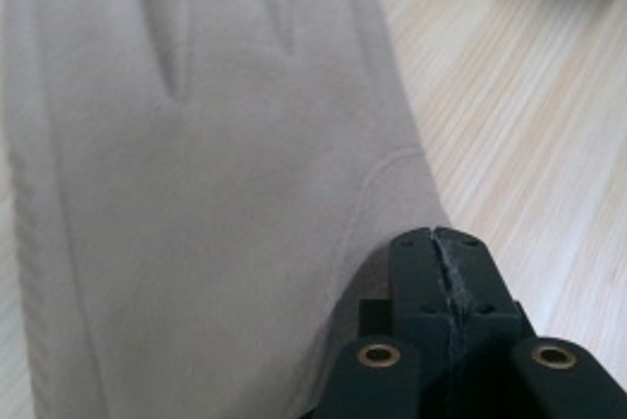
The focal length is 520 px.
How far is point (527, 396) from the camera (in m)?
0.066
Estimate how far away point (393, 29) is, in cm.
16.1
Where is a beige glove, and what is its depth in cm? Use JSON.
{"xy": [221, 161], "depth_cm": 11.8}
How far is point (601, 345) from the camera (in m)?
0.133
